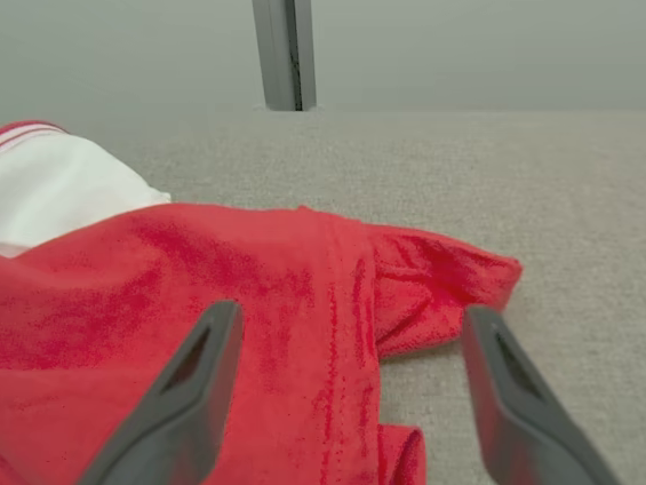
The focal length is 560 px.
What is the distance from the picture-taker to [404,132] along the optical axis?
363mm

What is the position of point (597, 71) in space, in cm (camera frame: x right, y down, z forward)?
(31.2, -19.5, 63.4)

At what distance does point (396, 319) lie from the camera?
0.19 m

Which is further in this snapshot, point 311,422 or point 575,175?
point 575,175

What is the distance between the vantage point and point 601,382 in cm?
18.3

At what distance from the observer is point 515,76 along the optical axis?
650 millimetres

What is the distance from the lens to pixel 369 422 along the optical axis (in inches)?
5.66

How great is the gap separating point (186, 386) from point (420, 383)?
0.380 ft

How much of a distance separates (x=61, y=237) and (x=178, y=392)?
137 mm

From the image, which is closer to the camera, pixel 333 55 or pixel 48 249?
pixel 48 249

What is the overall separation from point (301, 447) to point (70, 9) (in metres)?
0.68

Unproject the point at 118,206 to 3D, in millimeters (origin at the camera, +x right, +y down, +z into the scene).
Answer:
(-77, -13, 218)

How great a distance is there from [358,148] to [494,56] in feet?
1.25

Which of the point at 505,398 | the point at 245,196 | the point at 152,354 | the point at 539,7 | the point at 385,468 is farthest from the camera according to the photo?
the point at 539,7

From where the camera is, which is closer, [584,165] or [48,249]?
[48,249]

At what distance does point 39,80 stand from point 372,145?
55.9 cm

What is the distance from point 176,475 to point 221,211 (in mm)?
132

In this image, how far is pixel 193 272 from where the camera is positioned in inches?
7.37

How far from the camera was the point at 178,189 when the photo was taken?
300 mm

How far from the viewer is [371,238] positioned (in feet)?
0.66

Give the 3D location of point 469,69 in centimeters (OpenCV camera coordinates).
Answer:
(16.9, -20.0, 65.5)

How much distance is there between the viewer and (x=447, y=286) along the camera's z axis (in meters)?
0.20

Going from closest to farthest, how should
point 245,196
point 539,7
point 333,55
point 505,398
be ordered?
point 505,398 → point 245,196 → point 539,7 → point 333,55
